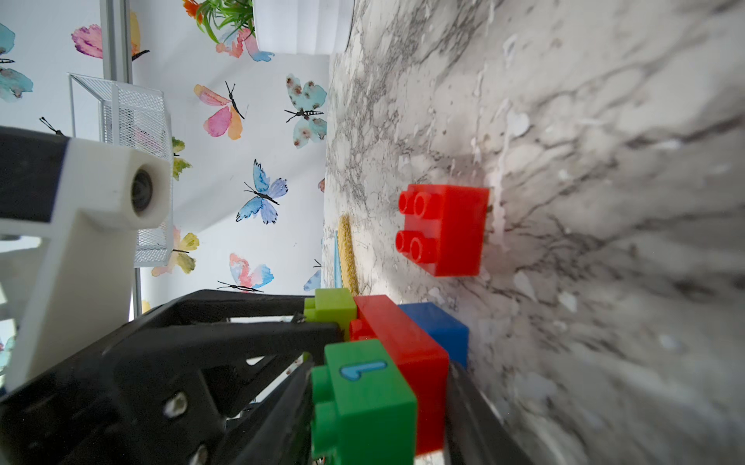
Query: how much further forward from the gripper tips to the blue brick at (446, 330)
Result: About 0.014 m
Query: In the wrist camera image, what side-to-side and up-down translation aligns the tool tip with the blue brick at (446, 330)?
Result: Right: 0.028 m, up: 0.008 m
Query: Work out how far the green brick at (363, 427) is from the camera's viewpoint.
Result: About 0.061 m
